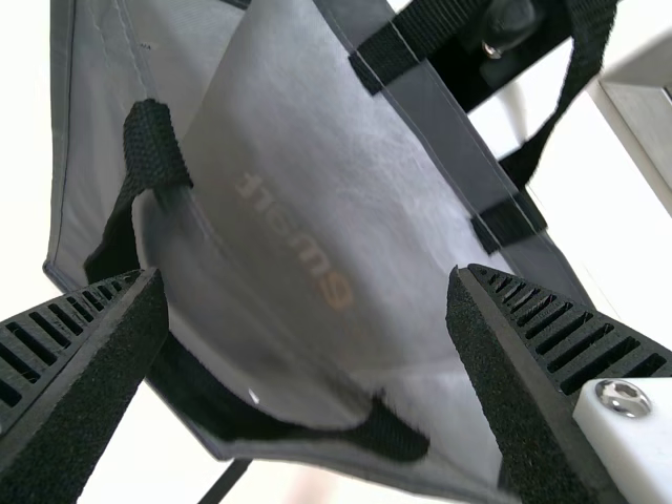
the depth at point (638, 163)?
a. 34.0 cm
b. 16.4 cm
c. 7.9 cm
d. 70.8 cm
a.
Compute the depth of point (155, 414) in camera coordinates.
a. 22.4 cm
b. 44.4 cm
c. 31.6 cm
b.
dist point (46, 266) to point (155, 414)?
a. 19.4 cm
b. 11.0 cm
a.
